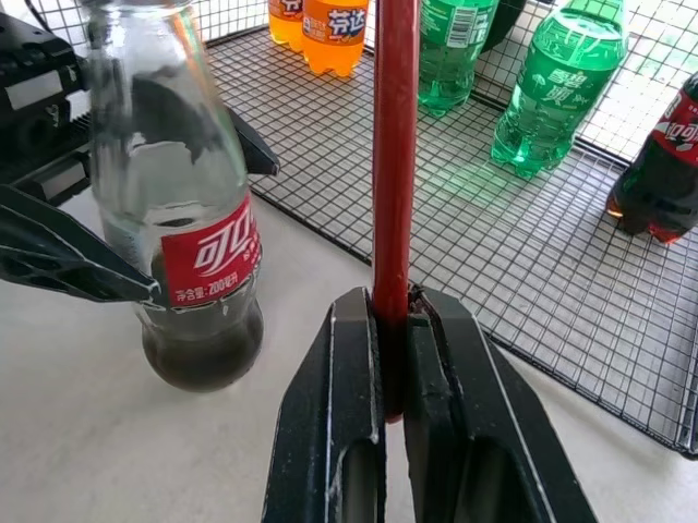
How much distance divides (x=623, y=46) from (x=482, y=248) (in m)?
0.16

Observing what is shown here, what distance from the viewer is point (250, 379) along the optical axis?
8.36 inches

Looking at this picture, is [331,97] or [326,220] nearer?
[326,220]

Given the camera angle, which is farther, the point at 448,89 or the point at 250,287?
the point at 448,89

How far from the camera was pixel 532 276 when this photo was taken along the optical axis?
11.09 inches

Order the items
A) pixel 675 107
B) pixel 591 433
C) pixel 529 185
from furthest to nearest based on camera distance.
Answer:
pixel 529 185
pixel 675 107
pixel 591 433

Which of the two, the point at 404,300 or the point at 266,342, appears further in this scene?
the point at 266,342

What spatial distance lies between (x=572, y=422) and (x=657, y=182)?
180 millimetres

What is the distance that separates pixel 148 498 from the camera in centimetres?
17.3

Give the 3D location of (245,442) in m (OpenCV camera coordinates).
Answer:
(-0.044, 0.082, 0.193)

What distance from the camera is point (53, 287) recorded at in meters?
0.13

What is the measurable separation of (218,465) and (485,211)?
0.24m

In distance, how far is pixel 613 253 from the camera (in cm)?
30.8

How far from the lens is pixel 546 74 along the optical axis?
11.38 inches

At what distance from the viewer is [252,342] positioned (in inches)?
8.03

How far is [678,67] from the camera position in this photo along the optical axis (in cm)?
34.3

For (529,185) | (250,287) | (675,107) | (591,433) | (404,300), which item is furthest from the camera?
(529,185)

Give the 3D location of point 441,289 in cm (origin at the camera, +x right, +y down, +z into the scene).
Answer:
(6.0, 1.7, 26.3)

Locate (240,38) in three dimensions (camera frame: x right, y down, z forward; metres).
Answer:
(-0.109, -0.235, 0.449)

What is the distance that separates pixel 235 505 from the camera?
175 mm

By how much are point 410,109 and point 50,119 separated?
0.15 metres

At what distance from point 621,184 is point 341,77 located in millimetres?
264

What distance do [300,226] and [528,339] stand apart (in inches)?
6.15
